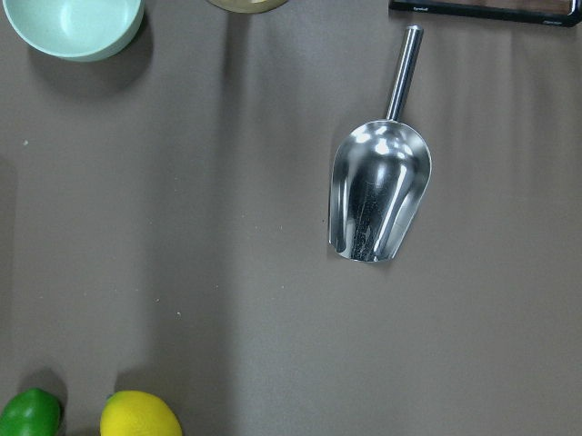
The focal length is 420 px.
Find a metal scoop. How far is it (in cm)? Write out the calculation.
Location: (380, 174)
Opposite edges: (354, 130), (430, 161)
Span in pixels = sqrt((430 - 354)**2 + (161 - 130)**2) = 82 px
Actual span ~ 8.3 cm
Depth = focal length * actual span / span in pixels = 420 * 8.3 / 82 = 42.5 cm
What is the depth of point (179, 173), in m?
0.456
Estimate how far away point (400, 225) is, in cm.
44.2
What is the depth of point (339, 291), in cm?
45.6
